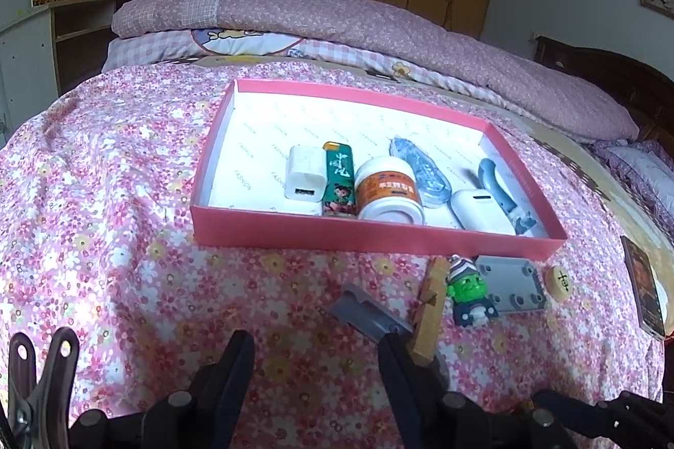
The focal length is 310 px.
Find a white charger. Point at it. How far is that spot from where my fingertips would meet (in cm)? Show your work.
Where the fingertips would meet: pixel (313, 340), depth: about 13.1 cm
White charger: pixel (305, 182), depth: about 19.3 cm
Forward = object depth - fingertip depth = 19.3 - 13.1 = 6.2 cm
Right of the fingertips: about -0.5 cm
Down from the fingertips: about -8.3 cm
Straight-line distance = sqrt(forward^2 + right^2 + down^2) = sqrt(6.2^2 + (-0.5)^2 + (-8.3)^2) = 10.4 cm
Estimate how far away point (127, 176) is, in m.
0.17
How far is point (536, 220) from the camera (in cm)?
23.3
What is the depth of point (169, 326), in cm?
14.3
